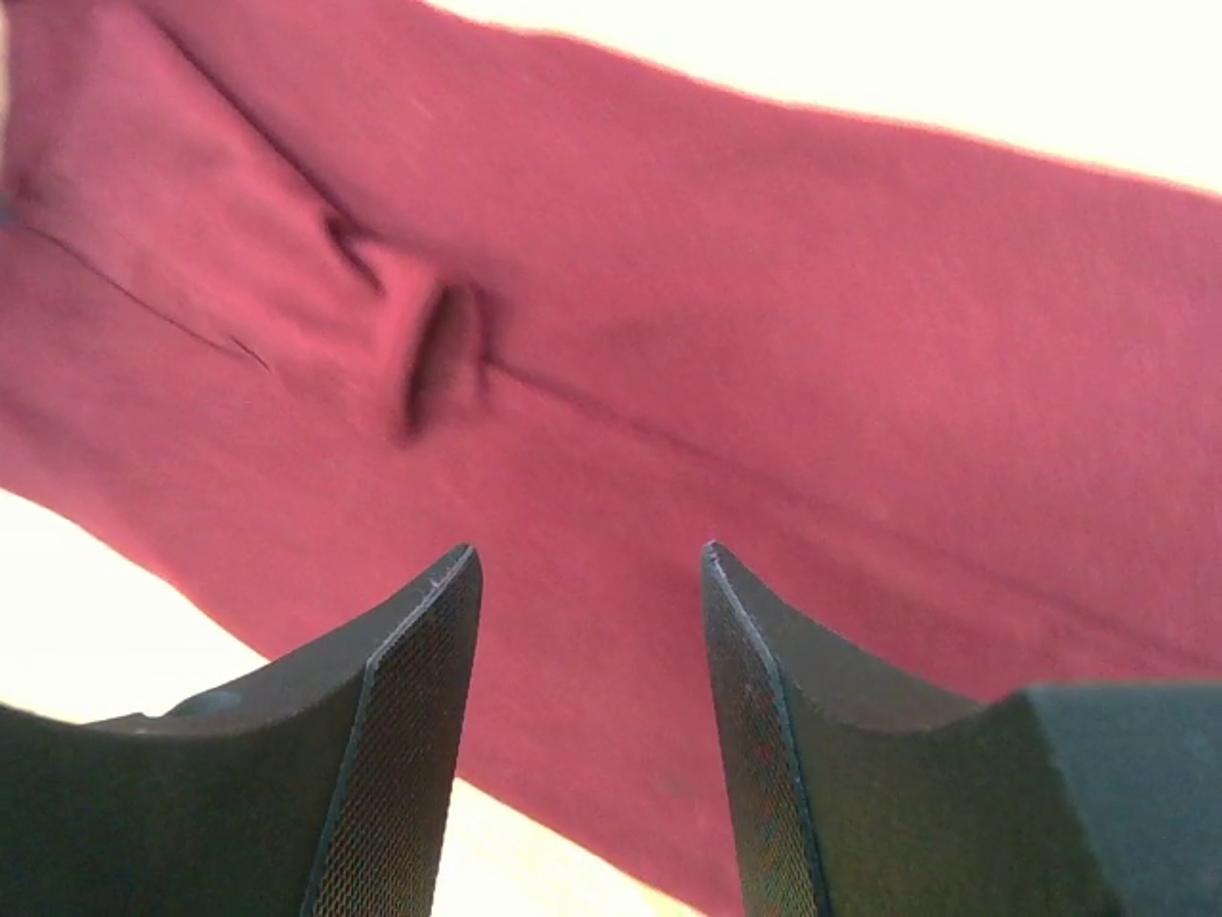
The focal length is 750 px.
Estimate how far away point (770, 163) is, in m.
0.202
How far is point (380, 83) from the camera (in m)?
0.245
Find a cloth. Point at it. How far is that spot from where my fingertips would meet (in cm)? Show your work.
Where the fingertips would meet: at (585, 562), depth ≈ 14.9 cm
Cloth: at (802, 306), depth ≈ 19.9 cm
Forward = object depth − fingertip depth = 19.9 − 14.9 = 5.0 cm
Right of the fingertips ≈ 5.6 cm
Down from the fingertips ≈ -6.1 cm
Total distance = √(forward² + right² + down²) = √(5.0² + 5.6² + (-6.1)²) = 9.7 cm
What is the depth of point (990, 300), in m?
0.185
